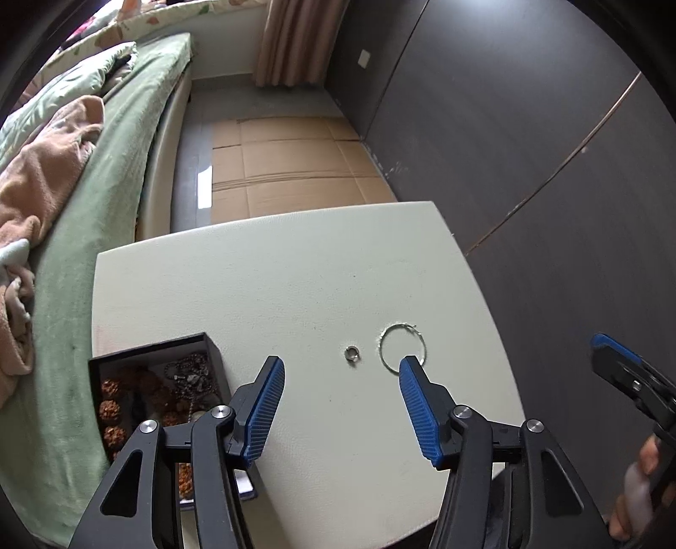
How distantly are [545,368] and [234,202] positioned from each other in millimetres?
1058

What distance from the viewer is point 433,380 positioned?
0.239 meters

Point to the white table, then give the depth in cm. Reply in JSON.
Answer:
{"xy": [296, 275], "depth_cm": 24.8}

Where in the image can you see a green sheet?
[106,178]

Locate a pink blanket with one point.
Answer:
(38,178)

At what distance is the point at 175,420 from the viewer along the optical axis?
0.145 metres

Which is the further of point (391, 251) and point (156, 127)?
point (156, 127)

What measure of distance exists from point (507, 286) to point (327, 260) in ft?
1.847

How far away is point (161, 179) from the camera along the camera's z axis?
50.6cm

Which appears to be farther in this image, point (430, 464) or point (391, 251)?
point (391, 251)

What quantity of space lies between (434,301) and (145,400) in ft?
0.952

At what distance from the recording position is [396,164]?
0.911m

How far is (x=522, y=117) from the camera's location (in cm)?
39.7

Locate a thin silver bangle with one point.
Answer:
[404, 349]

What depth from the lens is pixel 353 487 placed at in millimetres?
180

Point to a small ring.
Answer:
(352,354)

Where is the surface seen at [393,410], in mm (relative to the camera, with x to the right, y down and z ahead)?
(50, 107, 218)

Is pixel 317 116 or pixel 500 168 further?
pixel 317 116

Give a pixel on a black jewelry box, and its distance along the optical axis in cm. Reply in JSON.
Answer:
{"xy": [152, 351], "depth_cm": 14.2}

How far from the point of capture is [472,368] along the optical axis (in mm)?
252

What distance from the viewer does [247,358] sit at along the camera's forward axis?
20.7cm

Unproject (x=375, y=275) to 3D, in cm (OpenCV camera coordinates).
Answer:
(3.7, -1.8, 26.9)

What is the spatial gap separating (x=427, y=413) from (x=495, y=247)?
675mm
